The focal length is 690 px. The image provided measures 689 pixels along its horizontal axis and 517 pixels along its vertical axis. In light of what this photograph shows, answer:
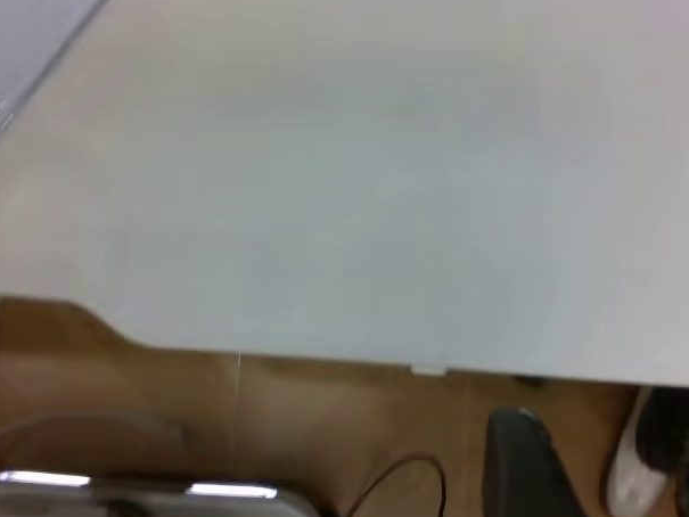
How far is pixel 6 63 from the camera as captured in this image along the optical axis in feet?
1.435

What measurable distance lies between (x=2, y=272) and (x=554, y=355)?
0.333 metres

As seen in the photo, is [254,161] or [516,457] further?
[254,161]

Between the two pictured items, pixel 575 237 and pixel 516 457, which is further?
pixel 575 237

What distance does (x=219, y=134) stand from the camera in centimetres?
43.3

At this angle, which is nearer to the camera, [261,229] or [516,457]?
[516,457]

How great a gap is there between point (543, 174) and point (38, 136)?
1.029ft

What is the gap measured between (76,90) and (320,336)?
0.217 m

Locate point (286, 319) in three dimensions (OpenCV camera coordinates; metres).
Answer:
(-0.035, 0.037, 0.414)

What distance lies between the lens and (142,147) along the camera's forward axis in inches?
16.99

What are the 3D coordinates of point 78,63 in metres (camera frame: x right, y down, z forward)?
(-0.167, -0.123, 0.438)

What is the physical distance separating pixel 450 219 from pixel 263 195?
4.57 inches

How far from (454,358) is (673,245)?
151mm

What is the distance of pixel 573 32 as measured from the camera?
0.446 meters

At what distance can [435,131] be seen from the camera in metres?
0.435

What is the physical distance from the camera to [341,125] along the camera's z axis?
43.5 cm

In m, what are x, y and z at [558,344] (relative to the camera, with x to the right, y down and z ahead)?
(0.127, 0.051, 0.415)

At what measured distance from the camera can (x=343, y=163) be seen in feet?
1.415

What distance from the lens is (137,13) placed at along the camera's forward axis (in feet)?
1.455

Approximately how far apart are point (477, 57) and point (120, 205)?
0.242 meters

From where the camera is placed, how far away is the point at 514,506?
0.297 feet
